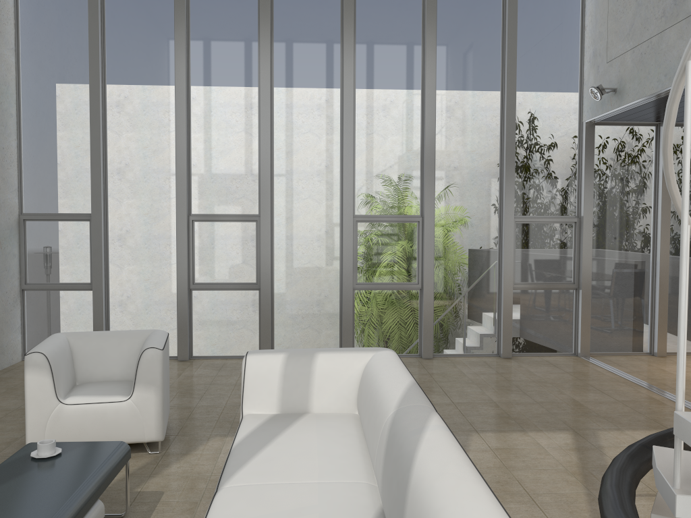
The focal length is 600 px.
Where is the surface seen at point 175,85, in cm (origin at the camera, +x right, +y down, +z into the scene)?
(-188, -191, 660)

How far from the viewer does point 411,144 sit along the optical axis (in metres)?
6.78

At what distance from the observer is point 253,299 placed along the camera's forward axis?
22.2ft

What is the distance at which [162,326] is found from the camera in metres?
6.72

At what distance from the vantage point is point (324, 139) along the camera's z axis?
22.1 ft

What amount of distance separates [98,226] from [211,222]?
1209 millimetres

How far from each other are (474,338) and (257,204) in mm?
2923

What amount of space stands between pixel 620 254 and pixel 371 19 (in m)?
3.93

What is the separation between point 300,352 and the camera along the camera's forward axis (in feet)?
12.0

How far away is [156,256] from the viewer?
668 cm

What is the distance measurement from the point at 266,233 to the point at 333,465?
418 cm

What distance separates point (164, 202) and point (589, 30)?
16.7ft

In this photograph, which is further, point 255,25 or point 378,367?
point 255,25

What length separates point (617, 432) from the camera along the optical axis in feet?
14.2

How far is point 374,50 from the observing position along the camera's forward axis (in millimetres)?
6705

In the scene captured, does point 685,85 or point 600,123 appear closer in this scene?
point 685,85

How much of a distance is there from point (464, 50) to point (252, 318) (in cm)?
387

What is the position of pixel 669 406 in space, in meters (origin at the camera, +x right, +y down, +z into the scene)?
(2.69, 1.22, 4.97)

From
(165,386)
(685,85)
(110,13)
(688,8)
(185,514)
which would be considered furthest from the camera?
(110,13)

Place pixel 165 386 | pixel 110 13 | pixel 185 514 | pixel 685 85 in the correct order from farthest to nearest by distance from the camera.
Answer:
pixel 110 13 → pixel 165 386 → pixel 185 514 → pixel 685 85

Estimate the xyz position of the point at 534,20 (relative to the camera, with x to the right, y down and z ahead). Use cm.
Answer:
(215, -271, 679)

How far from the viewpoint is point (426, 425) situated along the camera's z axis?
2.25m

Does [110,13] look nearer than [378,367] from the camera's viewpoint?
No
